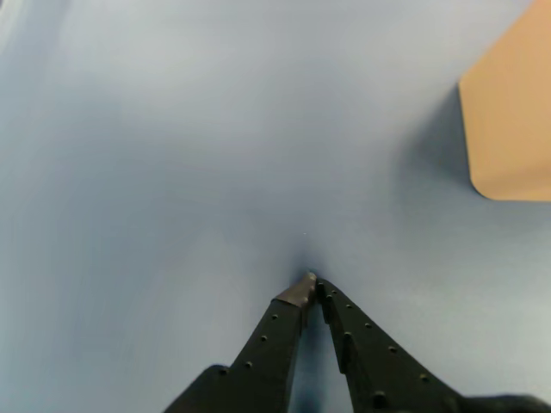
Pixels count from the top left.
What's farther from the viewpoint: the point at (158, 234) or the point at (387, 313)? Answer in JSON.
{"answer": "point at (158, 234)"}
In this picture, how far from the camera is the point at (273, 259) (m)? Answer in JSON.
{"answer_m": 0.132}
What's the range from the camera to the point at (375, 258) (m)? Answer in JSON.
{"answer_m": 0.124}
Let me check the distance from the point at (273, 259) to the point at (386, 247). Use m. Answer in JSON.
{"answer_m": 0.067}
